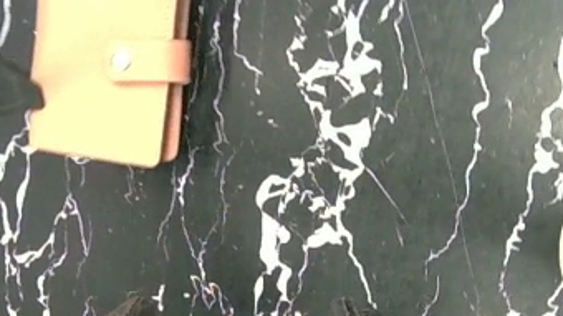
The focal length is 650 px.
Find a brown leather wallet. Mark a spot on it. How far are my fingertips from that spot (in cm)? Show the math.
Where the fingertips would meet: pixel (240, 309), depth ~ 14.9 cm
Brown leather wallet: pixel (111, 60), depth ~ 33.3 cm
Ahead = object depth - fingertip depth = 33.3 - 14.9 = 18.4 cm
Right of the fingertips ~ -7.6 cm
Down from the fingertips ~ -10.7 cm
Distance = sqrt(ahead**2 + right**2 + down**2) = sqrt(18.4**2 + (-7.6)**2 + (-10.7)**2) = 22.6 cm
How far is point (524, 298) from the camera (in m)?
0.29
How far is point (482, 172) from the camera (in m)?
0.29
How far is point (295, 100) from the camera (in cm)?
33.3
